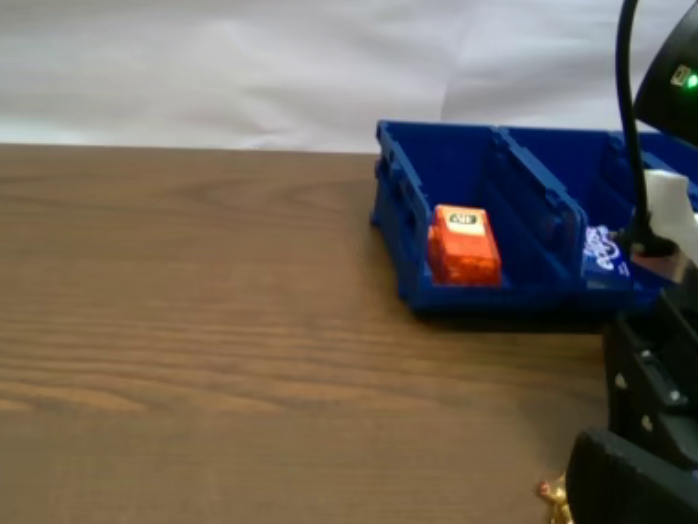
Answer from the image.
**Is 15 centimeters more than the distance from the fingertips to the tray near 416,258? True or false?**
False.

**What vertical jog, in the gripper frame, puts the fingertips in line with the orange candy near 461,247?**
Down by 10.5 centimeters.

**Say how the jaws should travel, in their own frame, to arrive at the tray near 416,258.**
Right by 7.7 centimeters; down by 10.7 centimeters; forward by 27.2 centimeters.

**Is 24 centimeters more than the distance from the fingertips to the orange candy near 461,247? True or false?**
False.

